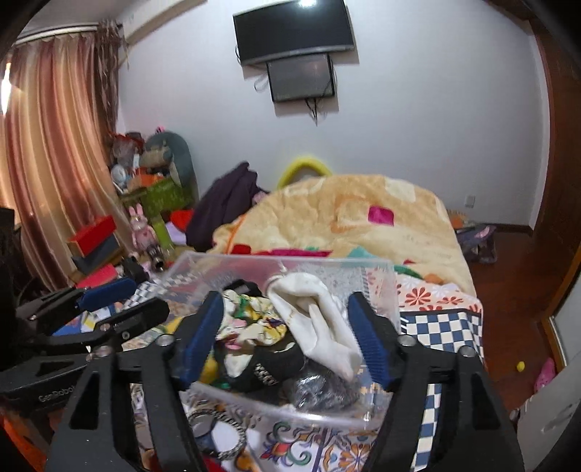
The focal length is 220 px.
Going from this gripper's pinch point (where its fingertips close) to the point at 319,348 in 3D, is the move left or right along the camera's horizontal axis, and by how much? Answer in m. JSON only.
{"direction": "right", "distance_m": 0.024}

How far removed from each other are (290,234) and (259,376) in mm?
560

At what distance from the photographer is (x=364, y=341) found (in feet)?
0.30

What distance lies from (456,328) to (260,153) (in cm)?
154.1

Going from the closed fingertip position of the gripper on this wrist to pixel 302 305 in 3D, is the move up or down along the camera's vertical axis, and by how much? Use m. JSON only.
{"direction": "down", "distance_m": 0.021}

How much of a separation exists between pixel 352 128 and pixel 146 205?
58.72 inches

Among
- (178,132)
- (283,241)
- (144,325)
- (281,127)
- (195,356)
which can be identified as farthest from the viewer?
(178,132)

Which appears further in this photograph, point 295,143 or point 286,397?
point 295,143

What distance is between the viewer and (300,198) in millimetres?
765

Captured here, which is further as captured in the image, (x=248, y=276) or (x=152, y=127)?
(x=152, y=127)

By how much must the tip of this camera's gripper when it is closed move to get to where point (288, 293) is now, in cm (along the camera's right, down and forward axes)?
(0.3, 1.2, 7.3)

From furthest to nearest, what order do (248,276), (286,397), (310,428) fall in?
(248,276) → (286,397) → (310,428)

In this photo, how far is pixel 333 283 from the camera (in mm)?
240

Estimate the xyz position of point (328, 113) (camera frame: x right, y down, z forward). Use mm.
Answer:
(279, -806, 1244)

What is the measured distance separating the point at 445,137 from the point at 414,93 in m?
0.36

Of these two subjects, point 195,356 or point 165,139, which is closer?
point 195,356

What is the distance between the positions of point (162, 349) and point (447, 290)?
34.6 centimetres

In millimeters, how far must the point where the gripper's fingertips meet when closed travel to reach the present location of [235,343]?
77

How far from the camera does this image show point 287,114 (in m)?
1.31

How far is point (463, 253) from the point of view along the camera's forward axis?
106.5 centimetres

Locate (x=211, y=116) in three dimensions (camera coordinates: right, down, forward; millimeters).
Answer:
(-530, -916, 1410)

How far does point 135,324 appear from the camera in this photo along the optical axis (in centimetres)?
10.4

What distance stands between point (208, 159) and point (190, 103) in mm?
494

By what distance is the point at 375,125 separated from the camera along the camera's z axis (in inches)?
47.32

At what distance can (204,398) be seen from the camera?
18.3 centimetres

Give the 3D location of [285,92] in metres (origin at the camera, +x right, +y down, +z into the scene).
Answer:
(0.009, -0.908, 1.162)

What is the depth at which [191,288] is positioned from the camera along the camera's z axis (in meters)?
0.28
